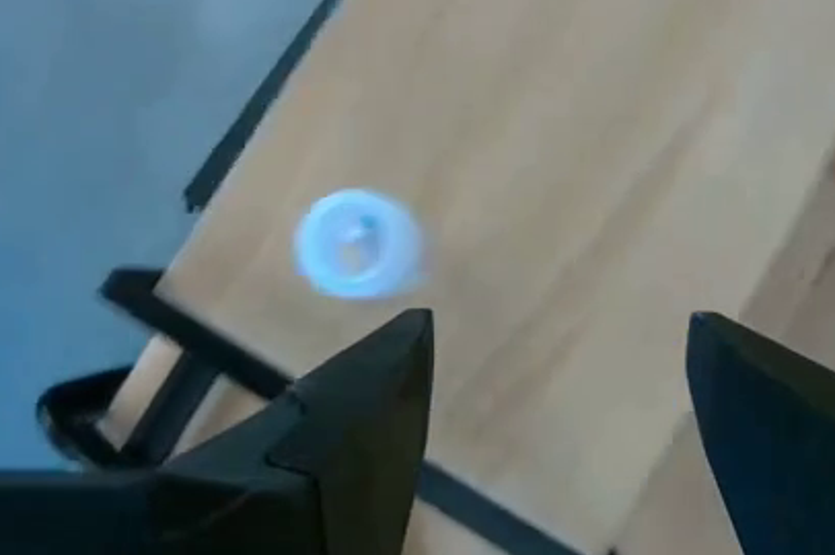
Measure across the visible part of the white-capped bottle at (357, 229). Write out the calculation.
Physical size ≈ 3.3 cm
Edges: (357, 190), (357, 299)
Apparent size = 299 - 190 = 109 px
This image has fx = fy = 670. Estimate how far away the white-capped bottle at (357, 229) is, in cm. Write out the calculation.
Depth = focal length × physical size / apparent size = 670 × 3.3 / 109 = 20.3 cm
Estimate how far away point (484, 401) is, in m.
0.25
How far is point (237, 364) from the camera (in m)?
0.25
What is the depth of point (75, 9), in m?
1.27
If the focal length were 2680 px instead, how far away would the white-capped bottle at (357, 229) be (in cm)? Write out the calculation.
Depth = focal length × physical size / apparent size = 2680 × 3.3 / 109 = 81.1 cm
